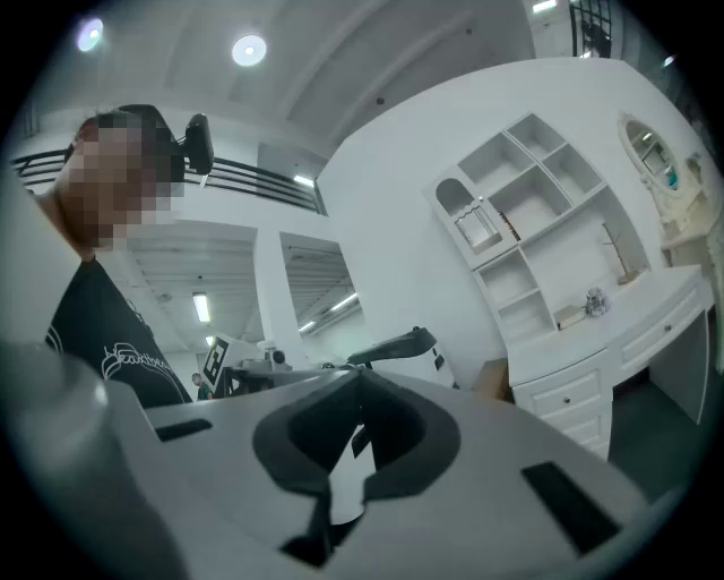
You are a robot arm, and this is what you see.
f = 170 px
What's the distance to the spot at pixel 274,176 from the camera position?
2.15 meters or so.
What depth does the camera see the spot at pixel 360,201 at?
1.82 meters, roughly.
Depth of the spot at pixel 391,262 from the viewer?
Its depth is about 1.57 meters.
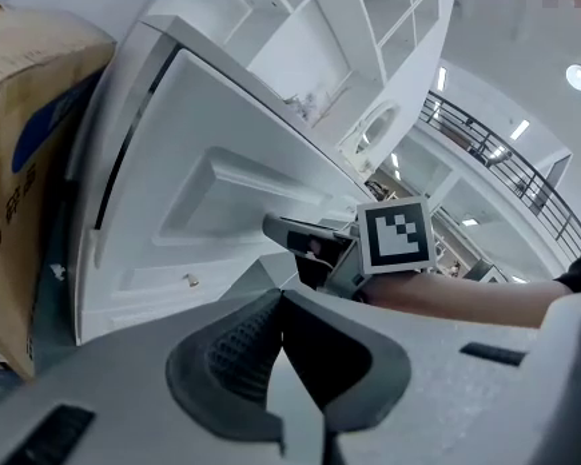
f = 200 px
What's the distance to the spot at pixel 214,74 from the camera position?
0.11 meters or so.
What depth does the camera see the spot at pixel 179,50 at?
0.10 meters, roughly.
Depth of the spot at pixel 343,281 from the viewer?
Its depth is about 0.20 meters.
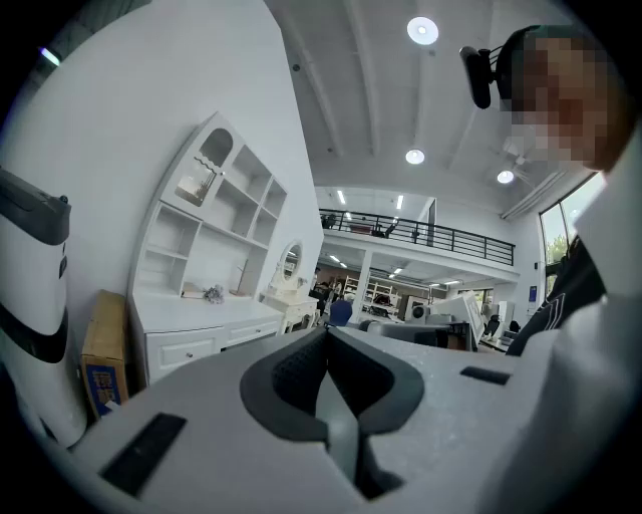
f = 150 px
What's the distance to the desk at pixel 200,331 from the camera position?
0.54 meters or so.
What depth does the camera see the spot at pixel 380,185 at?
4.63 meters, roughly.
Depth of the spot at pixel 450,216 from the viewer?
Its depth is about 4.49 meters.
